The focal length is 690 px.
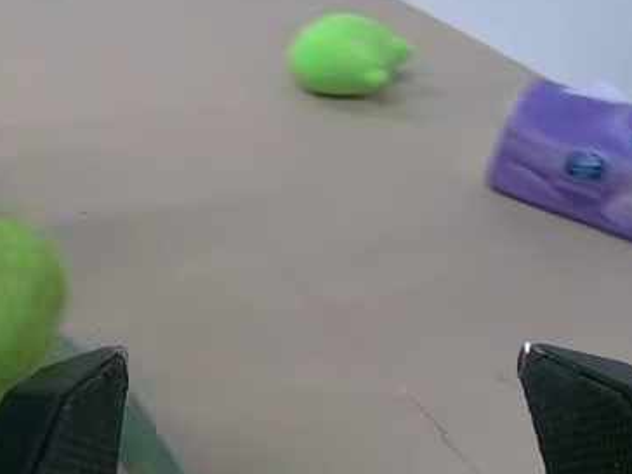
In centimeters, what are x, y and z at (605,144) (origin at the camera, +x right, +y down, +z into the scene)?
(18.9, -5.9, 47.3)

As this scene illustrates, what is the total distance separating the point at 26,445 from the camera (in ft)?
0.217

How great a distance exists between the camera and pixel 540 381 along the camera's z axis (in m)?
0.101

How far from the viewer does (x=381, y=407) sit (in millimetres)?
309

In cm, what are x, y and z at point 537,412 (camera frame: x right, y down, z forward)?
(3.3, 2.6, 10.3)

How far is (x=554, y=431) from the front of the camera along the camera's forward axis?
3.78 inches

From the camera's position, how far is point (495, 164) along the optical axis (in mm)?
485

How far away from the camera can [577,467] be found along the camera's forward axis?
8.9 cm

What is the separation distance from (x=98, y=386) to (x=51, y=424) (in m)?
0.016

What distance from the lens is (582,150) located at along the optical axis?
1.554 ft

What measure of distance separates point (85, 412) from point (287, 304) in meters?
0.278

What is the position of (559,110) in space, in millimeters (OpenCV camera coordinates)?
(163, -84, 485)

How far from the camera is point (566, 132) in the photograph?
0.478 metres

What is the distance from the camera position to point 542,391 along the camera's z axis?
10.0 cm
